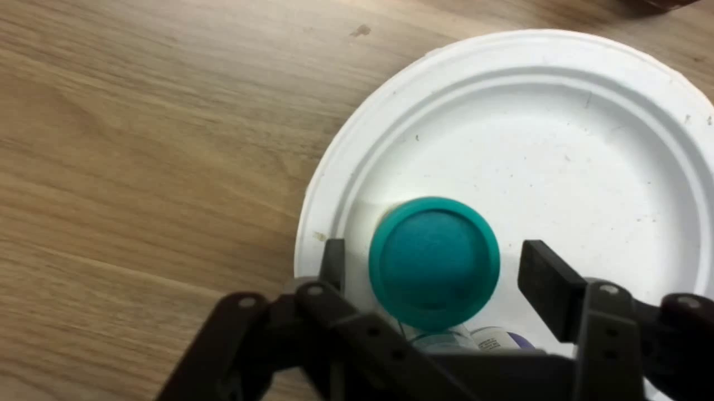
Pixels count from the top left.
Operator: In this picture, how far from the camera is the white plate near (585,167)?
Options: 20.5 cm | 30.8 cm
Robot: 20.5 cm
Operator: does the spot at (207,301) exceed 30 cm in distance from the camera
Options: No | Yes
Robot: No
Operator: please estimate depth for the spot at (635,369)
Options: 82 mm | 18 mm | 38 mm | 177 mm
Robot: 82 mm
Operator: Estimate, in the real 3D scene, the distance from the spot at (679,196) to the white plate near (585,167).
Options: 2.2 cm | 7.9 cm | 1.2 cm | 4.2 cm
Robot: 4.2 cm
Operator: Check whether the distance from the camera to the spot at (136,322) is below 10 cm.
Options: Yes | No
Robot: No
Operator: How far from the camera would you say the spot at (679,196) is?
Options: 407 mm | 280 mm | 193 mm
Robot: 193 mm
